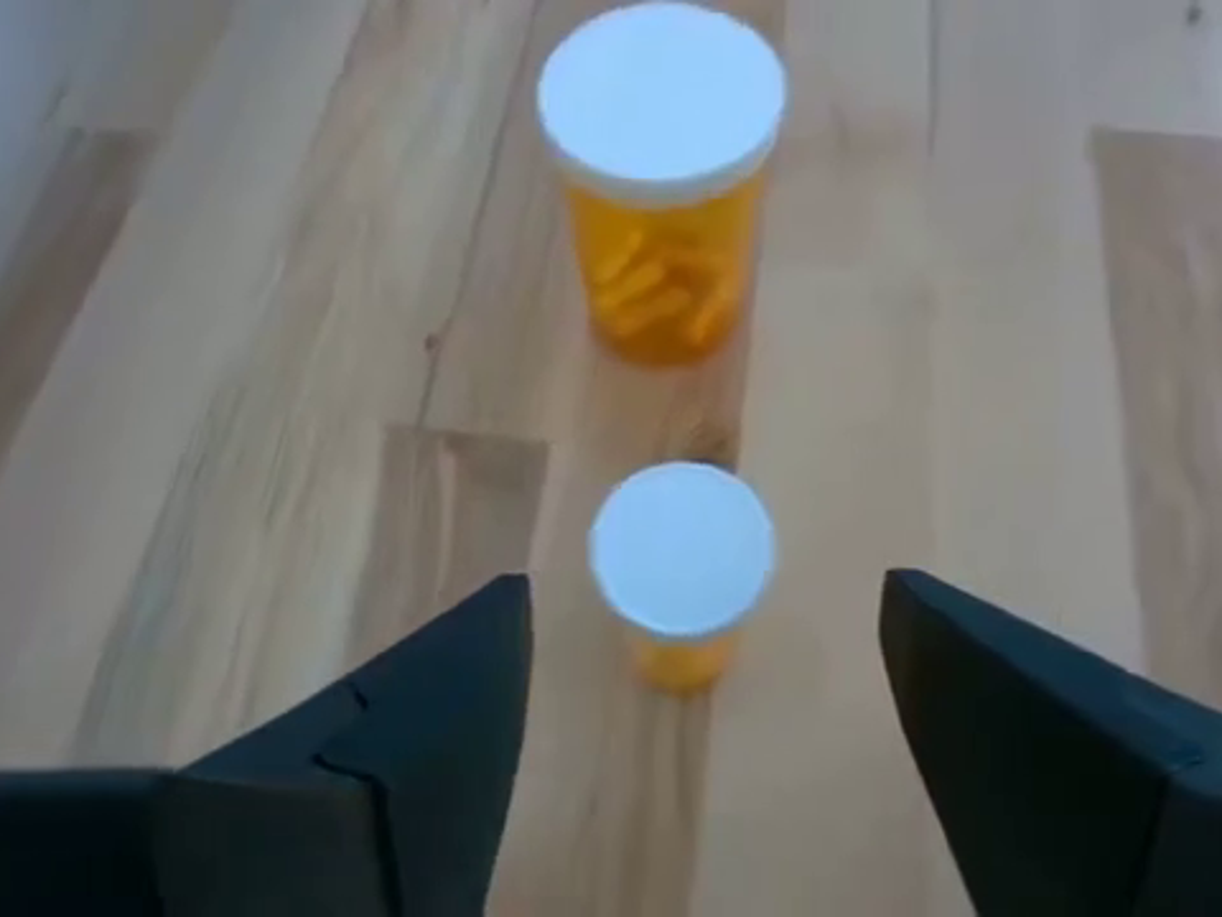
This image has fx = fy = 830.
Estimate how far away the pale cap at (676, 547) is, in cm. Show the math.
Physical size ≈ 2.7 cm
Endpoints: (600, 509), (761, 590)
Apparent size = √((761 - 600)² + (590 - 509)²) = 180 px
Depth = focal length · physical size / apparent size = 830 · 2.7 / 180 = 12.4 cm
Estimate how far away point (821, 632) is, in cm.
17.7
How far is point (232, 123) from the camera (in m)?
0.244
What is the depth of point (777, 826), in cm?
16.2
